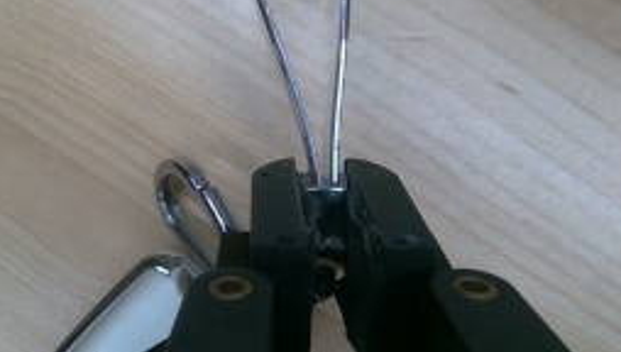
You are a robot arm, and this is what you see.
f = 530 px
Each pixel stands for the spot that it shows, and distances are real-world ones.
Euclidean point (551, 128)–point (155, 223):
4 inches
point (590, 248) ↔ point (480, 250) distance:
1 inch
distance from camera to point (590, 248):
5 inches
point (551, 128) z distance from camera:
5 inches
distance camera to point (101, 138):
5 inches
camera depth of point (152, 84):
5 inches
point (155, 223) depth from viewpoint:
5 inches
